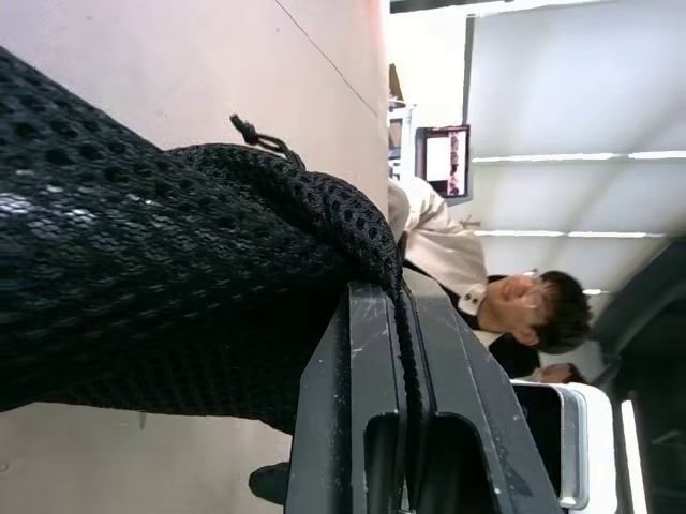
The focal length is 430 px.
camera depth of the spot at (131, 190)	7.1 centimeters.
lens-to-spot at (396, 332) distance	7.3 centimeters.
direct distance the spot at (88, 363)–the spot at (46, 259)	1.9 centimeters.
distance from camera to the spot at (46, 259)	6.2 centimeters.
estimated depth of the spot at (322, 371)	6.6 centimeters.
